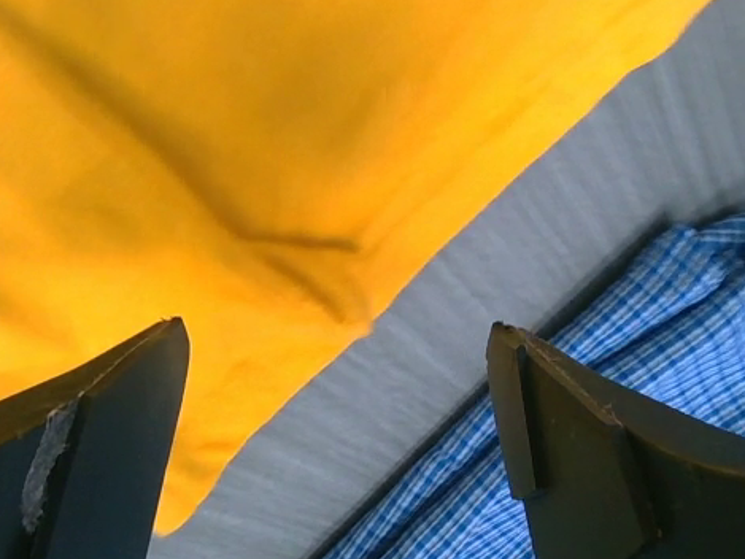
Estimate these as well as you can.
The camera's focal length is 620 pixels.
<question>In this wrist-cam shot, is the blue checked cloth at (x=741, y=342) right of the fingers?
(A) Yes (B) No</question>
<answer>A</answer>
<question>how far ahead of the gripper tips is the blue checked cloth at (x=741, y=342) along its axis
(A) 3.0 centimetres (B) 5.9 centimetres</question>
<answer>B</answer>
